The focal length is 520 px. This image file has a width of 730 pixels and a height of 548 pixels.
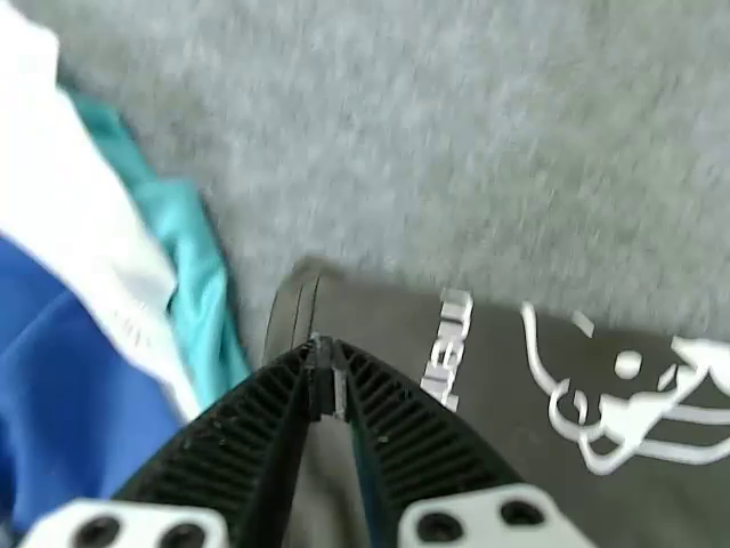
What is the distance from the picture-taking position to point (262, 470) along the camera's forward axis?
85 mm

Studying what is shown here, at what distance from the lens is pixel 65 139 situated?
0.207 m

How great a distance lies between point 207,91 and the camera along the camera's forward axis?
21.8cm

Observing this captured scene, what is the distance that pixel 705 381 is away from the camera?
0.755 ft

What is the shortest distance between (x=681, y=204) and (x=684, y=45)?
6.9 cm

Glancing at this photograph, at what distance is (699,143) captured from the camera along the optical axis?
0.747ft

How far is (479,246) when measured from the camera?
23.1 cm

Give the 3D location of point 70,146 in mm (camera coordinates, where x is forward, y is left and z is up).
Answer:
(207, 112, 48)

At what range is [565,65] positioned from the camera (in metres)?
0.224

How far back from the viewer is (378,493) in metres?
0.081

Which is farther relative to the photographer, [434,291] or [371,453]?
[434,291]

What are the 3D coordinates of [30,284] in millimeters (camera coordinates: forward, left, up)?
(215, 133, -7)

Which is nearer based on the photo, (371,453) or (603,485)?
(371,453)

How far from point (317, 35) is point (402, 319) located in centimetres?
12.6

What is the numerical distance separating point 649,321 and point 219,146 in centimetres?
20.3

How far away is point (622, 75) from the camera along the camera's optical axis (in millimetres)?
225

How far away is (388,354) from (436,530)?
0.153m

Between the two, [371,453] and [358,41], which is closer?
[371,453]

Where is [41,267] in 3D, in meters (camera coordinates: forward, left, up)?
(0.215, 0.128, 0.000)

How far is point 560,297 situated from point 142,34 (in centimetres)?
21.0

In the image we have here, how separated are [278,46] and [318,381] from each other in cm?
15.9
